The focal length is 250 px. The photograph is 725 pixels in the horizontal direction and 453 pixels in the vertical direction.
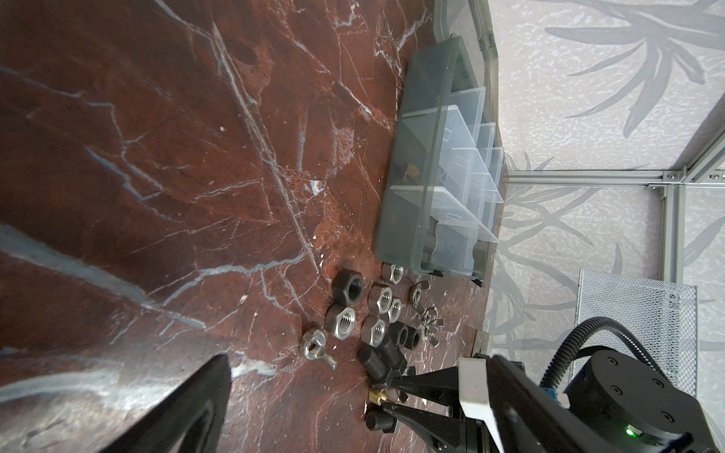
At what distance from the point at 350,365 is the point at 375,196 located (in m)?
0.147

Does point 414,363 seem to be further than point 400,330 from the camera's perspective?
Yes

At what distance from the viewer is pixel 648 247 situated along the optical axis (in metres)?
0.646

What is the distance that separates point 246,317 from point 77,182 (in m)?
0.091

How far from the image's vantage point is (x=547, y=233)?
2.500 feet

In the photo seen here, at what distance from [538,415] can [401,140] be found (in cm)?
21.0

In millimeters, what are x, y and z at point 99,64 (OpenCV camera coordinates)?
(-93, -53, 90)

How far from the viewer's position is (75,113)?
0.086 metres

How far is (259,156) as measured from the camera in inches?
5.54

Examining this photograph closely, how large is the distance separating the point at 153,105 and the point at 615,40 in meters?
0.632

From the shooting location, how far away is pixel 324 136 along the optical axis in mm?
176

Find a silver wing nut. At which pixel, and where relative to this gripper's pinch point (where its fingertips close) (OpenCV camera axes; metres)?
(313, 344), offset (-0.034, 0.031, 0.093)

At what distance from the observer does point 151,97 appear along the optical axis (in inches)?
4.00

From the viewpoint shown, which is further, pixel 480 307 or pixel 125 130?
pixel 480 307

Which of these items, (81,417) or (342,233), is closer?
(81,417)

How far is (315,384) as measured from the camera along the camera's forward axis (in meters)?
0.197

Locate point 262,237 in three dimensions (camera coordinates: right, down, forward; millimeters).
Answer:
(-57, 6, 147)

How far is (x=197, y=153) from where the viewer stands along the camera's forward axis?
117mm
